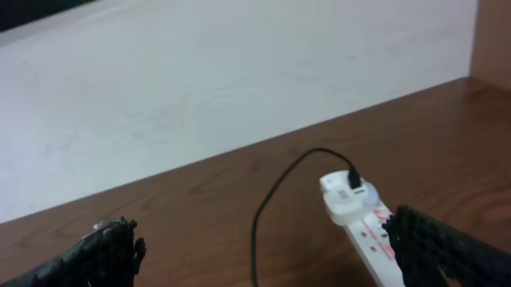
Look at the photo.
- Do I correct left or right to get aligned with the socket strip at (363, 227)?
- Right.
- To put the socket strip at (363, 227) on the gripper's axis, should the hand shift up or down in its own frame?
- Down.
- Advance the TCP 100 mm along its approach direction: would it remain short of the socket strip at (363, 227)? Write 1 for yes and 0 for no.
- 1
